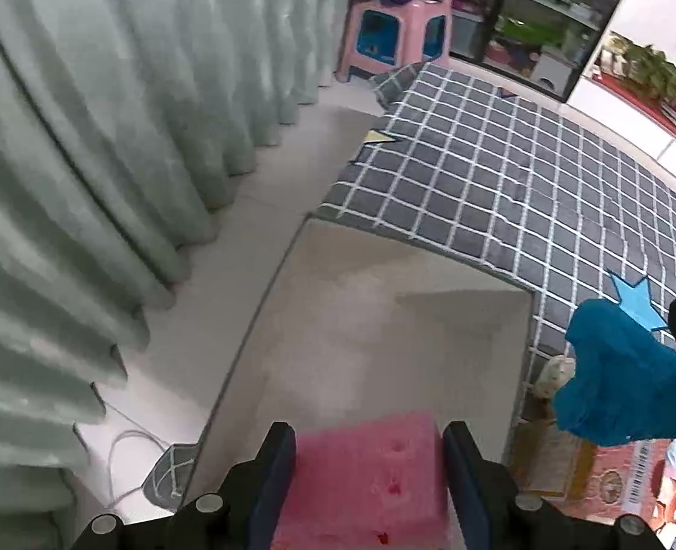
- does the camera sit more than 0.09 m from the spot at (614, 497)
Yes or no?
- Yes.
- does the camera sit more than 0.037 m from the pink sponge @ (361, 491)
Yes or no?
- Yes.
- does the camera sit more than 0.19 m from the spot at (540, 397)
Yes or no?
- Yes.
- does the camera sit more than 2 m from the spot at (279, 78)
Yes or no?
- No.
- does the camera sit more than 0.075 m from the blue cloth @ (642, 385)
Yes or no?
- Yes.
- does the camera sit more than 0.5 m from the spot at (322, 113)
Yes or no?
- Yes.
